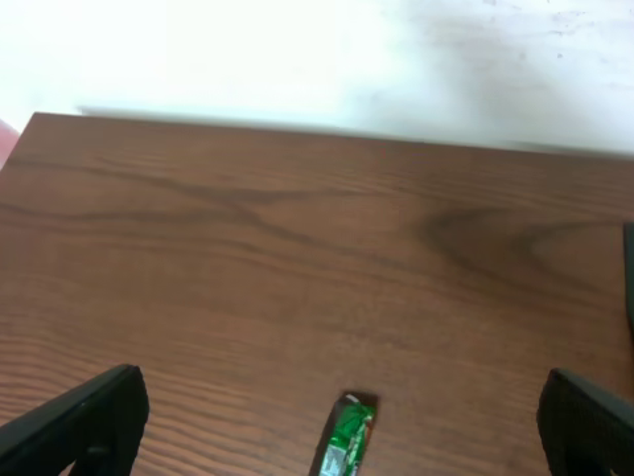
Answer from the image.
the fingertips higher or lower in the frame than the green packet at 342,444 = Higher.
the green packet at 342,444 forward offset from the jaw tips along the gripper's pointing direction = 14.9 centimetres.
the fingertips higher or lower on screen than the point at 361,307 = Lower.
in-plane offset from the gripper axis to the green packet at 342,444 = Right: 0.3 centimetres, down: 20.8 centimetres.
